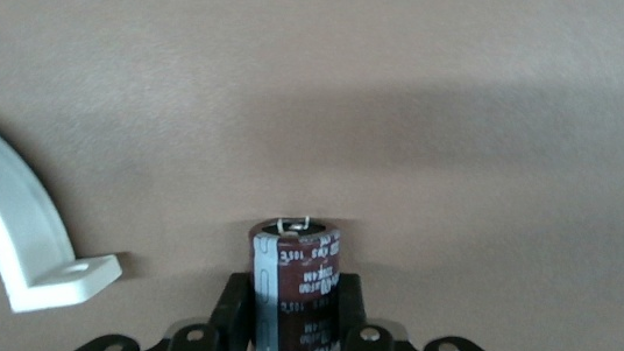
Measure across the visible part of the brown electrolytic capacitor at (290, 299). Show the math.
Physical size ≈ 2.7 cm
Edge pixels: (254, 299), (338, 299)
Size in the image = 338 - 254 = 84 px
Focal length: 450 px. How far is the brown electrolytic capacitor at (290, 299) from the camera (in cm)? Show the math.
Depth = focal length × physical size / size in the image = 450 × 2.7 / 84 = 14.5 cm
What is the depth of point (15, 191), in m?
0.150
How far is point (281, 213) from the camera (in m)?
0.166
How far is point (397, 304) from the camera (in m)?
0.170
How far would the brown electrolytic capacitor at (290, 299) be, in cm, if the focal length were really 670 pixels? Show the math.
Depth = focal length × physical size / size in the image = 670 × 2.7 / 84 = 21.5 cm
